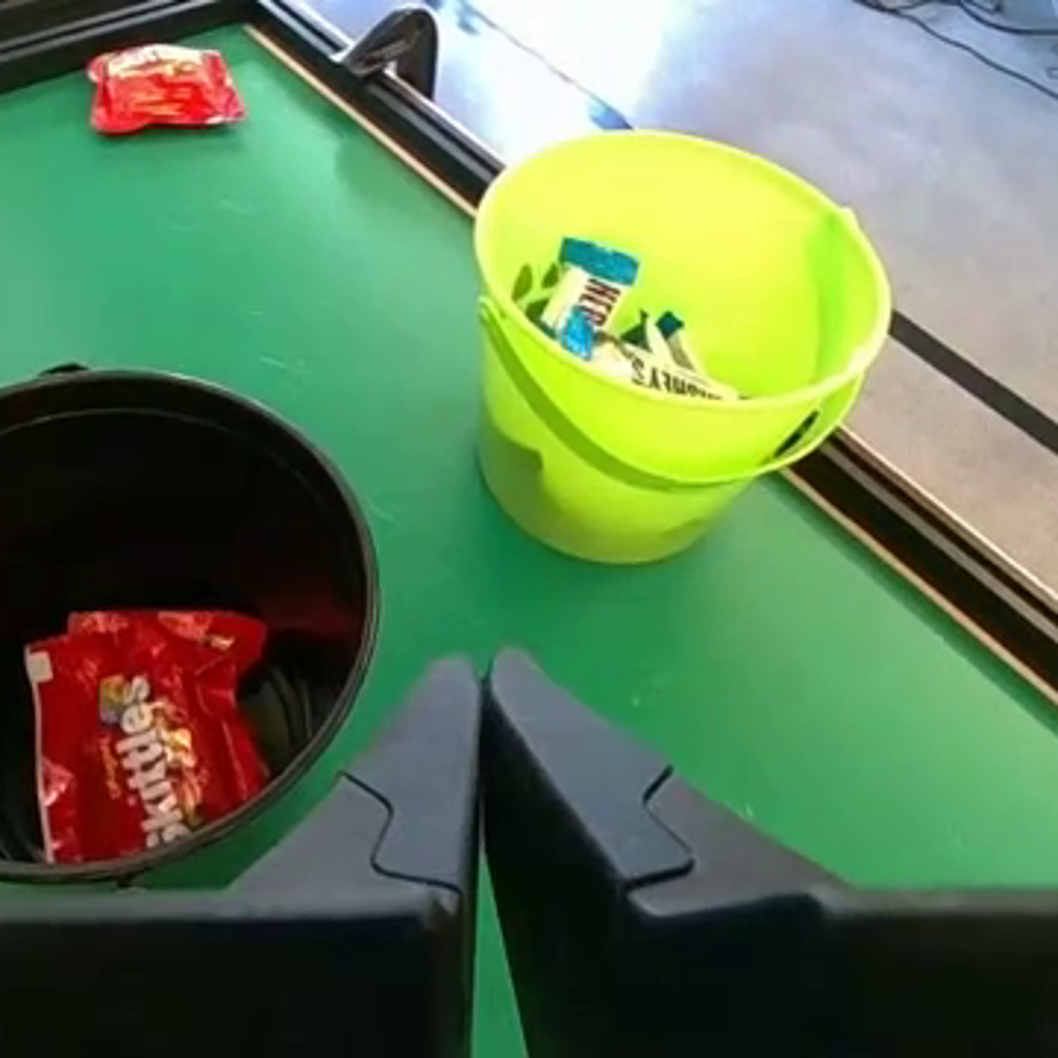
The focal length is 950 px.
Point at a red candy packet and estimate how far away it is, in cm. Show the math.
Location: (154, 765)
Endpoints: (38, 738), (249, 734)
Span in pixels = sqrt((249 - 38)^2 + (738 - 734)^2) = 211 px
True span: about 6.8 cm
Depth = focal length * true span / span in pixels = 950 * 6.8 / 211 = 30.6 cm
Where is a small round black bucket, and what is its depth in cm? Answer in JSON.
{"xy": [101, 489], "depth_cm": 30.9}
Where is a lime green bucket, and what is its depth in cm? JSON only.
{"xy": [618, 459], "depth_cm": 32.0}
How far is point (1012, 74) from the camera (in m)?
2.460
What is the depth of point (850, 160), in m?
2.152
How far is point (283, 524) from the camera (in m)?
0.297
